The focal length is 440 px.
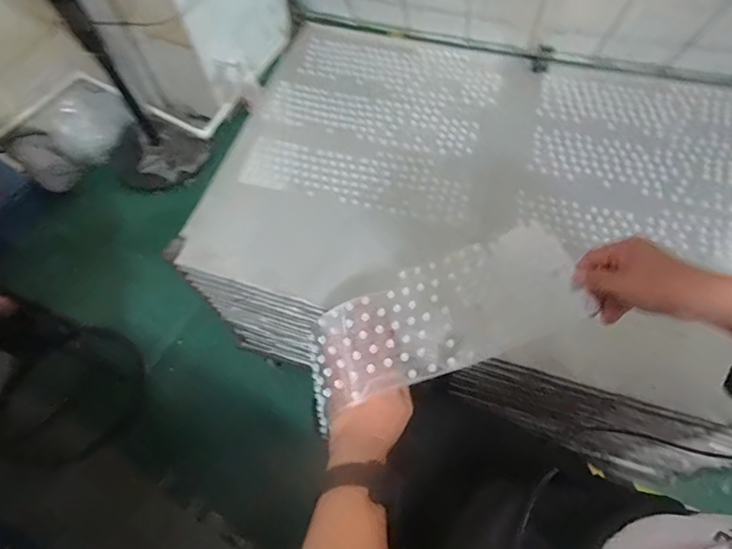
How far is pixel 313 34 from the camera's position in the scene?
3.134 ft

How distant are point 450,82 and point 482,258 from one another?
51.3 centimetres

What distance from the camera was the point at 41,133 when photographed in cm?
147.3

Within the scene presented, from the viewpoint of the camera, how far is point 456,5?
2.524ft

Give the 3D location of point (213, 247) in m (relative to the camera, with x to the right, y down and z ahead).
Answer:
(-0.256, -0.046, 0.745)

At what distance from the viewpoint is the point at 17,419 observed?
1011 millimetres

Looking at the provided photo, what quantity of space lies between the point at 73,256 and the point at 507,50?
144.4 centimetres

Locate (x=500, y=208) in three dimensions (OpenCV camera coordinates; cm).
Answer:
(22.5, -11.1, 74.0)

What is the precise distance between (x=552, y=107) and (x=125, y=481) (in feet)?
3.937

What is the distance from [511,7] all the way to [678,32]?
0.840ft

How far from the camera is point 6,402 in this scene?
101.7cm

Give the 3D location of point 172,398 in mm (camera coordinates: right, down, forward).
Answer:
(-502, 323, 1153)

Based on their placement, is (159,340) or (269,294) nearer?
(269,294)

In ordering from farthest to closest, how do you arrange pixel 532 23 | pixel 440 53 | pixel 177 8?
pixel 177 8 → pixel 440 53 → pixel 532 23

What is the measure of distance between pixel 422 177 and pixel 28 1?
136.0 centimetres

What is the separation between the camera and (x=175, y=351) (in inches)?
47.66

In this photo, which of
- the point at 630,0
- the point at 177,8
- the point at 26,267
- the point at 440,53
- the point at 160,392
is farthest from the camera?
the point at 26,267

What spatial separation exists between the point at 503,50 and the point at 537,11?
148 millimetres

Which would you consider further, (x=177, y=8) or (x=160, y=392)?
(x=177, y=8)

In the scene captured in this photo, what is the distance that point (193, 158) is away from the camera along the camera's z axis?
1486mm

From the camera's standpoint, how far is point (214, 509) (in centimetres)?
104.8

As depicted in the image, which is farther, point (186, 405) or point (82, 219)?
point (82, 219)

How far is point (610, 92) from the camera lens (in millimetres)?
814
